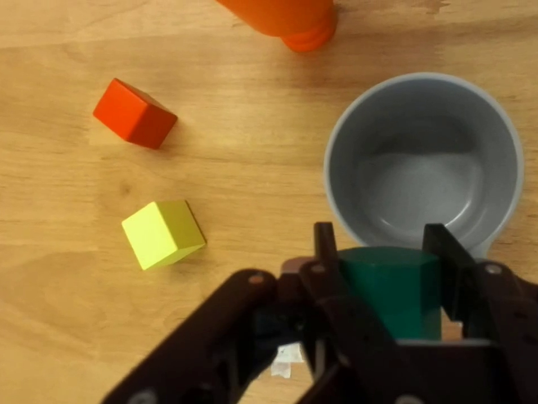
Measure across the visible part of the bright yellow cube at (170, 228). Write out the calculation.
True span ≈ 4.2 cm
Edge pixels: (131, 248), (193, 217)
Apparent span = √((193 − 131)² + (248 − 217)²) = 69 px
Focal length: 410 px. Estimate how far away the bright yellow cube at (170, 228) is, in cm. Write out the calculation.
Depth = focal length × true span / apparent span = 410 × 4.2 / 69 = 25.0 cm
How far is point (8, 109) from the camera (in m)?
0.321
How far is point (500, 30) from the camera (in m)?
0.233
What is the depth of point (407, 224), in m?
0.240
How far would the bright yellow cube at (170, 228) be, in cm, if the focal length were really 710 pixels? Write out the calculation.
Depth = focal length × true span / apparent span = 710 × 4.2 / 69 = 43.2 cm
